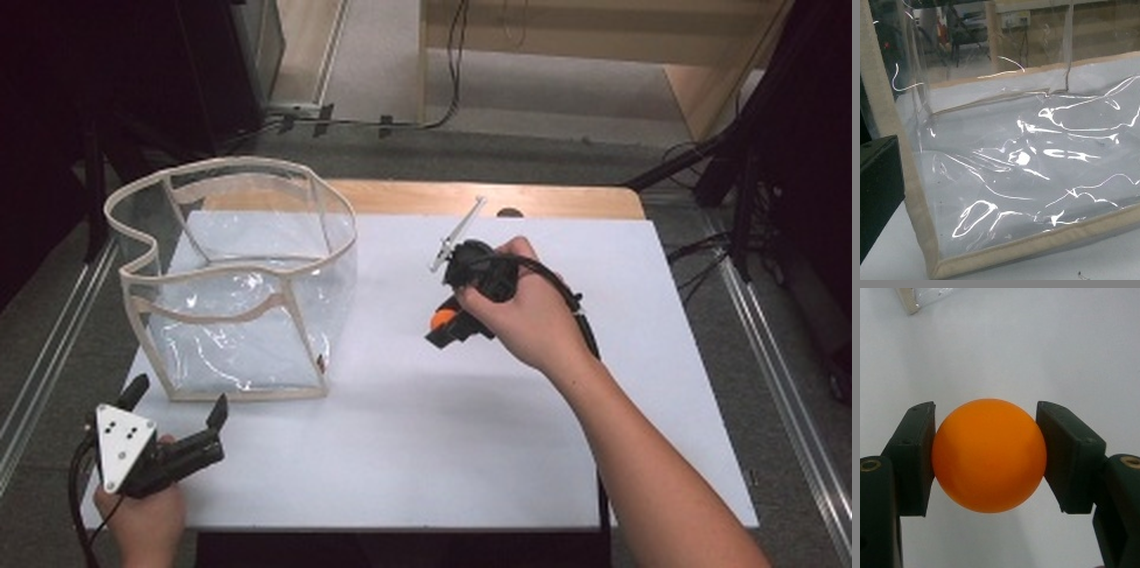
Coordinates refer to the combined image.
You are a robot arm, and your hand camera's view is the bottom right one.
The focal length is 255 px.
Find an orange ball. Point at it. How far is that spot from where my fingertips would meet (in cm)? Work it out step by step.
Where the fingertips would meet: pixel (988, 442), depth ≈ 11.2 cm
Orange ball: pixel (988, 453), depth ≈ 8.8 cm
Forward = object depth - fingertip depth = 8.8 - 11.2 = -2.4 cm
Right of the fingertips ≈ -0.2 cm
Down from the fingertips ≈ 0.2 cm
Distance = √(forward² + right² + down²) = √((-2.4)² + (-0.2)² + 0.2²) = 2.4 cm
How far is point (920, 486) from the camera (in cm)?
8.0
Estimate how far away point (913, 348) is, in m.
0.242
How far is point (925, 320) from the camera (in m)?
0.243
